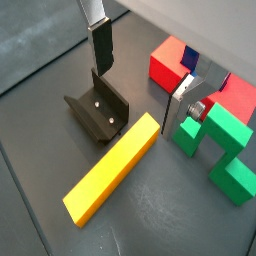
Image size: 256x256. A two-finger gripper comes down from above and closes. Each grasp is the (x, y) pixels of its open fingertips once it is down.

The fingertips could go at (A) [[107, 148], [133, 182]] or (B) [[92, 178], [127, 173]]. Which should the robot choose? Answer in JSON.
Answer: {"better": "A", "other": "too_narrow"}

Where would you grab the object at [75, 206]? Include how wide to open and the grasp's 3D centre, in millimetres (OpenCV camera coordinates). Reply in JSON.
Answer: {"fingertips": [[104, 151], [134, 182]], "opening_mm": 77, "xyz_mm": [-12, 56, 305]}

